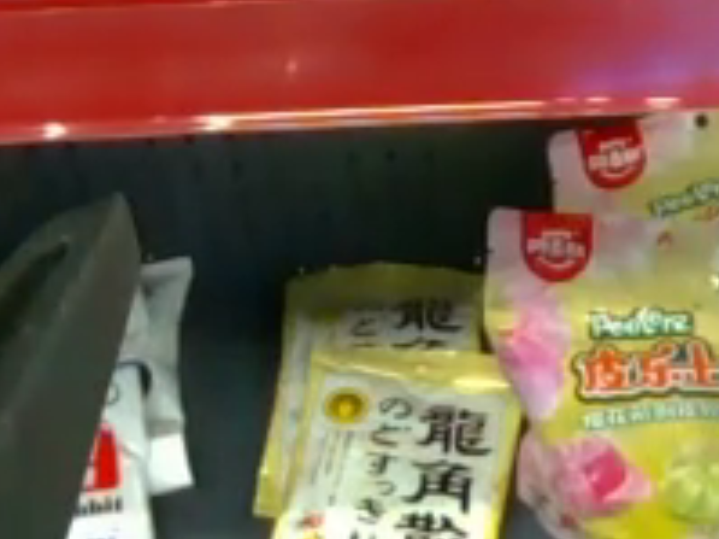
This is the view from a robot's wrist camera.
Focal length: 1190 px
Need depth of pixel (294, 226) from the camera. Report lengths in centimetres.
80.6
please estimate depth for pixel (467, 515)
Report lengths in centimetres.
67.1
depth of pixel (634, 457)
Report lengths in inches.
24.2
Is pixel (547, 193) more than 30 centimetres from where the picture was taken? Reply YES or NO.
YES
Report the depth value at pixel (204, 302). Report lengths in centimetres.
84.0
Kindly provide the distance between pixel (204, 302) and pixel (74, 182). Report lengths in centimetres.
11.9
